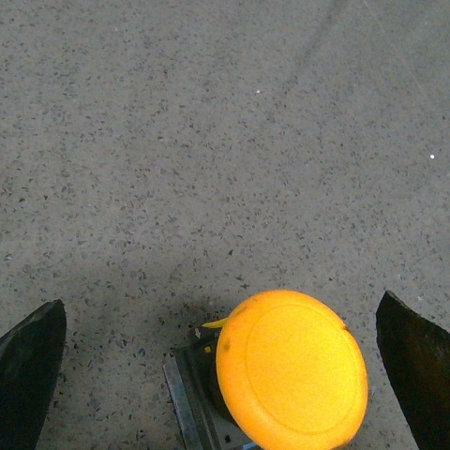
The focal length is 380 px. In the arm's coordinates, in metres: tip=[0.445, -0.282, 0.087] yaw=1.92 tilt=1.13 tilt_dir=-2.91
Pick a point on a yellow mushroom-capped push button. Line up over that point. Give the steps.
Yellow mushroom-capped push button: at (293, 370)
Going straight down, the gripper lands at: (168, 354)
Error right in the picture ≈ 0.012 m
Error up in the picture ≈ -0.020 m
Picture right, in the arm's axes = (cos(yaw), sin(yaw)) = (cos(1.92), sin(1.92)) = (-0.342, 0.940)
Picture up, in the arm's axes = (-sin(yaw), cos(yaw)) = (-0.940, -0.342)
Move = error right × picture right + error up × picture up = 0.012 × (-0.342, 0.940) + (-0.020) × (-0.940, -0.342) = (0.015, 0.018) m
Target = tip + move = (0.445, -0.282) + (0.015, 0.018) = (0.460, -0.264) m
Distance to move = √(0.015² + 0.018²) = 0.023 m
Lined up before moving (within 0.02 m)? 0.023 ≥ 0.02, so no
